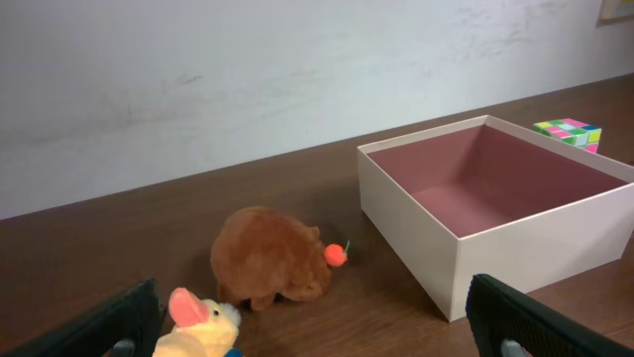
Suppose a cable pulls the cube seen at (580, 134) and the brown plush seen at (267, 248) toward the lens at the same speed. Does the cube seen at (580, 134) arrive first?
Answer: no
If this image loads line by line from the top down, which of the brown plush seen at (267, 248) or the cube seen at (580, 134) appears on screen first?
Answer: the cube
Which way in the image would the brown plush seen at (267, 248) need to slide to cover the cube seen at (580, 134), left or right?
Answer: right
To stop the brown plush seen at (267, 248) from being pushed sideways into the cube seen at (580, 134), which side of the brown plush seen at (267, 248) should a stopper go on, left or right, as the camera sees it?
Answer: right
